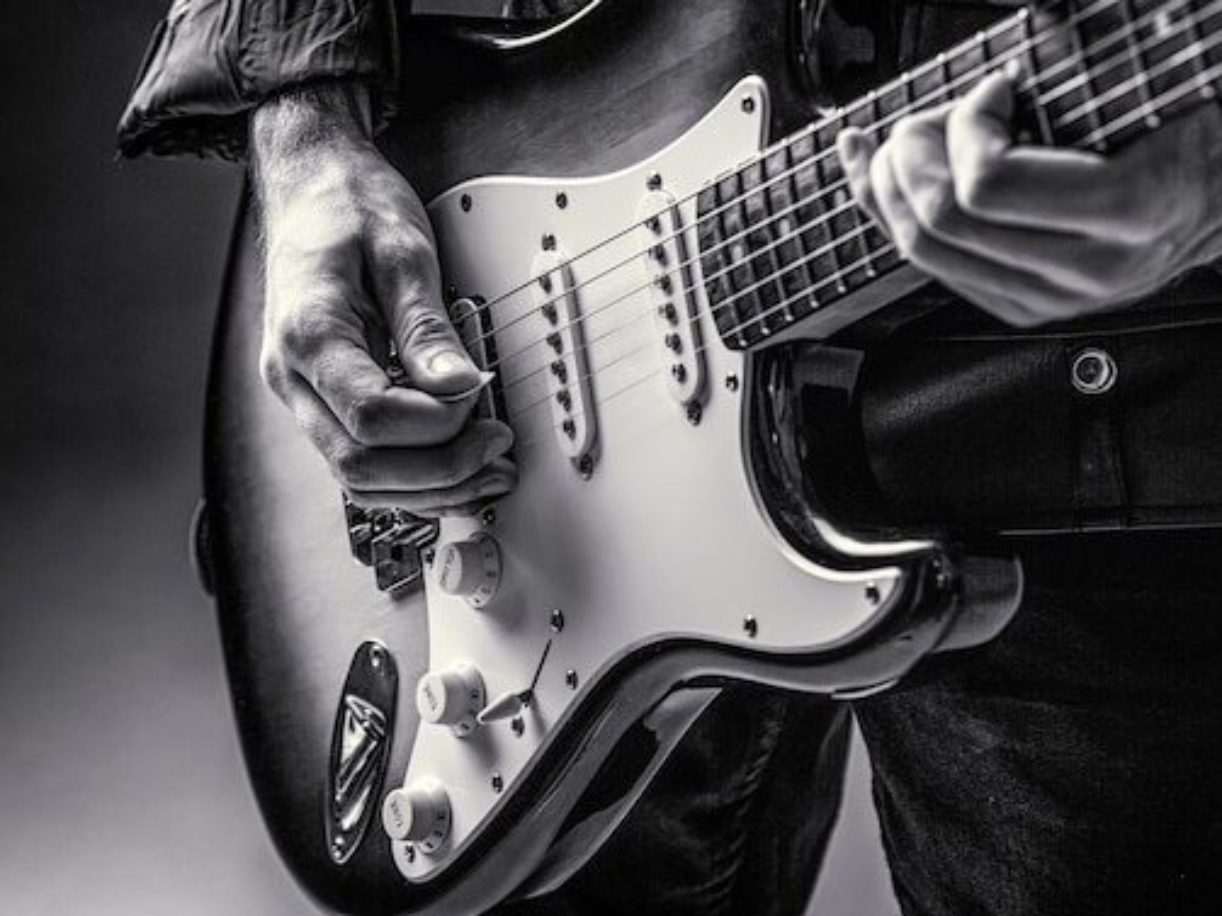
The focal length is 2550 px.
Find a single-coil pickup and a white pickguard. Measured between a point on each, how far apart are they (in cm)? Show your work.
Single-coil pickup: pixel (671, 297), depth ≈ 87.0 cm
White pickguard: pixel (635, 489), depth ≈ 89.3 cm
Difference in the image plane ≈ 6.8 cm
Depth difference = 89.3 - 87.0 = 2.3 cm
Straight-line distance = √(difference in the image plane² + depth difference²) = √(6.8² + 2.3²) = 7.2 cm
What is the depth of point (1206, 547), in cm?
86.4
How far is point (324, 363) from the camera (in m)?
0.930
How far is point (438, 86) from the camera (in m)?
1.009
